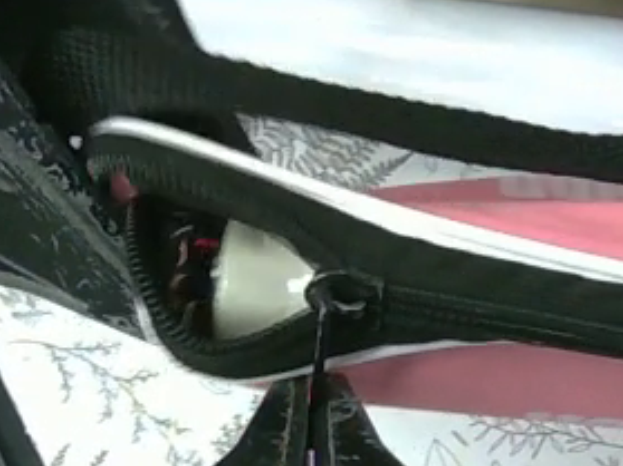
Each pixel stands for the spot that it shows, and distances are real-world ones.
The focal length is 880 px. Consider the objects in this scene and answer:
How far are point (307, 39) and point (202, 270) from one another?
9.67 inches

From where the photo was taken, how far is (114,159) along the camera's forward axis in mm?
145

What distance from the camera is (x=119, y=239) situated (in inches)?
5.66

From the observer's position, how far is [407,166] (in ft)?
1.304

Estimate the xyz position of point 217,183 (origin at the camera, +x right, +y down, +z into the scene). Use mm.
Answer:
(-14, -7, 134)

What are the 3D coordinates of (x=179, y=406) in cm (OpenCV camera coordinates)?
(-5.7, 7.6, 37.7)

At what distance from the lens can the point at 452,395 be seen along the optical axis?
0.464 feet

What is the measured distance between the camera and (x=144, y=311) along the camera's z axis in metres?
0.145

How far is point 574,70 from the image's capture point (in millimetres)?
324

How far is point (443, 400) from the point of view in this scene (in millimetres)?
143

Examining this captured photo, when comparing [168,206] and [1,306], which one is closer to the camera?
[168,206]

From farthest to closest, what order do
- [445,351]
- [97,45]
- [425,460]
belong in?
[425,460] > [97,45] > [445,351]

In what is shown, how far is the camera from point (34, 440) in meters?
0.392

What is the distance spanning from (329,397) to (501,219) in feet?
0.126

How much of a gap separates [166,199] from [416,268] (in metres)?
0.043

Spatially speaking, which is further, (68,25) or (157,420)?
(157,420)

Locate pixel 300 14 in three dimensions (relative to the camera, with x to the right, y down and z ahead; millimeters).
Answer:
(-5, -92, 377)

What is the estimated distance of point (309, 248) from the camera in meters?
0.129

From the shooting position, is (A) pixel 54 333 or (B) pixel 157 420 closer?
(B) pixel 157 420

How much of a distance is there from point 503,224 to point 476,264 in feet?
0.052

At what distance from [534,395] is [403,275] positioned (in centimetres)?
3.2

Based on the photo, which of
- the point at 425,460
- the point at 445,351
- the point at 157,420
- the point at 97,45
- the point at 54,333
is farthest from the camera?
the point at 54,333

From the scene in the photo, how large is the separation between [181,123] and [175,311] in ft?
0.112
